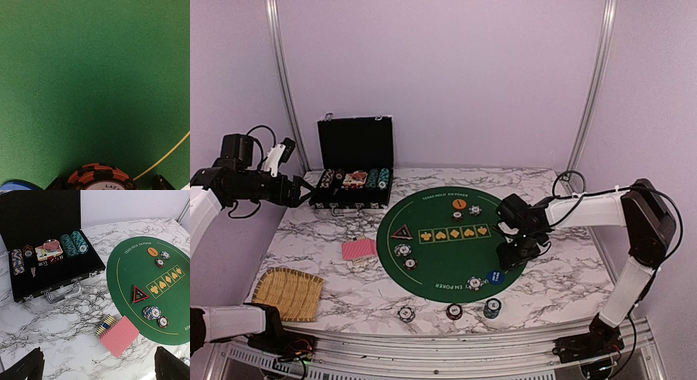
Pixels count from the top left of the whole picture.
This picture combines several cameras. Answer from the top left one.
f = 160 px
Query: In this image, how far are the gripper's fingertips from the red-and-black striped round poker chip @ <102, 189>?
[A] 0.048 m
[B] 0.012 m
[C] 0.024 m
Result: [B] 0.012 m
